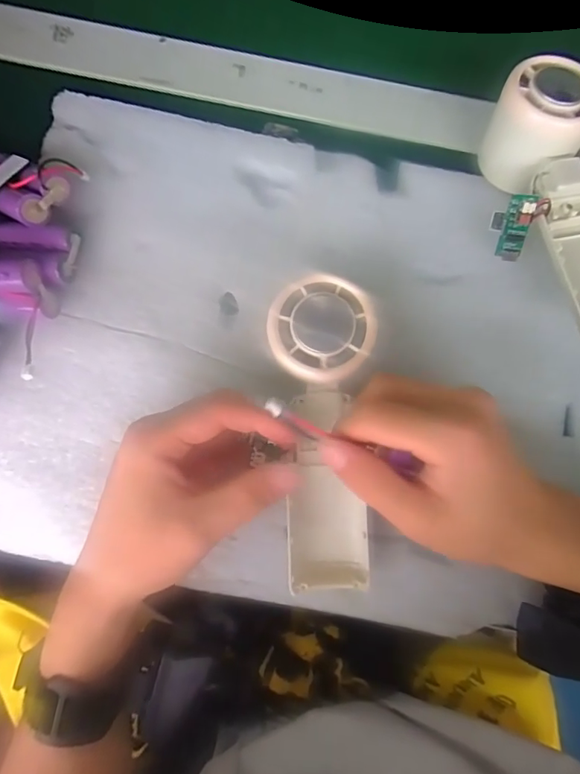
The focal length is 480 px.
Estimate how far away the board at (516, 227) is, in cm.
27.4
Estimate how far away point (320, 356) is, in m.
0.234
